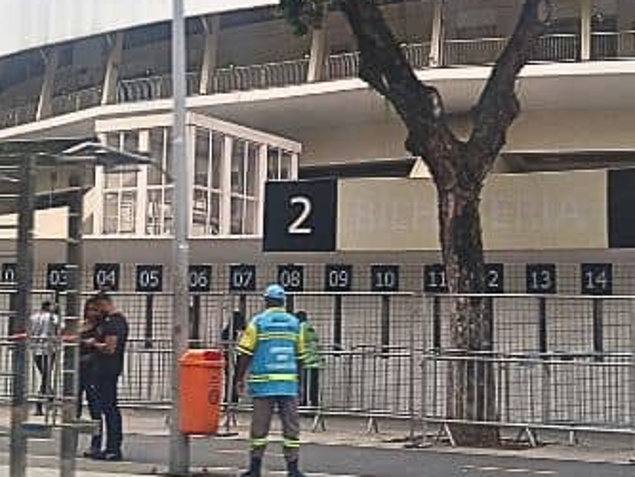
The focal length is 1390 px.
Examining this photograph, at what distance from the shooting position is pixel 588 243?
20718mm

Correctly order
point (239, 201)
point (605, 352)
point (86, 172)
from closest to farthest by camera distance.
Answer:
point (86, 172) → point (605, 352) → point (239, 201)

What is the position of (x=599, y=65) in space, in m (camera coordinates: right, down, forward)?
(6.99, -4.29, 34.85)

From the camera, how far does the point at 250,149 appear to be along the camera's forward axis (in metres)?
29.4

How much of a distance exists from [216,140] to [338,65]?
461 inches

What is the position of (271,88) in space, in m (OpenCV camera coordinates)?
(-1.29, -4.21, 39.06)

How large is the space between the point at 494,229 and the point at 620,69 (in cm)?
1470

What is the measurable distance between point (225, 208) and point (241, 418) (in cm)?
729

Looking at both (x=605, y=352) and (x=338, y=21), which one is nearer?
(x=605, y=352)

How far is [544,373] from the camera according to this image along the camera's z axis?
62.0ft

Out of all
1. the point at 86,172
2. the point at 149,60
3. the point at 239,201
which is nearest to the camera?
the point at 86,172

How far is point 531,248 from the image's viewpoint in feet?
70.1

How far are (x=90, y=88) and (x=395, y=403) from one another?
27555mm

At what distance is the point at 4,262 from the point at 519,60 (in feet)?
29.7

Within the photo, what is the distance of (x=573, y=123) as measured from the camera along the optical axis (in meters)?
38.7

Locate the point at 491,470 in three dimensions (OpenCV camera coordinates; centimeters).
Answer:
(195, 260, 1584)

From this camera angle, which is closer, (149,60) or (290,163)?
(290,163)

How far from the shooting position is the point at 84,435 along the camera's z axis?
1788 centimetres

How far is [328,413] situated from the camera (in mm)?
20906

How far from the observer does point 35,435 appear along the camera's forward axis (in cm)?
1130

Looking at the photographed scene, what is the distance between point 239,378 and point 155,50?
26.5 m

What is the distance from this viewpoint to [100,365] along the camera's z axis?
15.2 m
